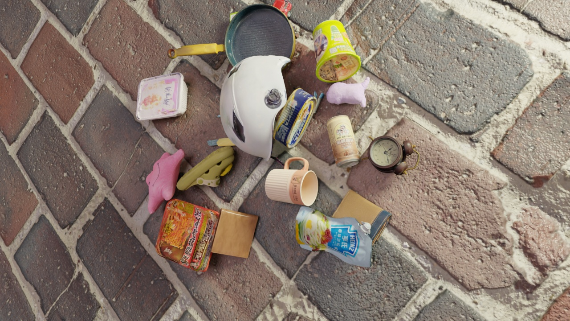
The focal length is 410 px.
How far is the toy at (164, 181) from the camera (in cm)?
119.0
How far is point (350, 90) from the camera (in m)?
0.985
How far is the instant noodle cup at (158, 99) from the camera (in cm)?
125.6
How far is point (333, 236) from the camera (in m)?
0.921
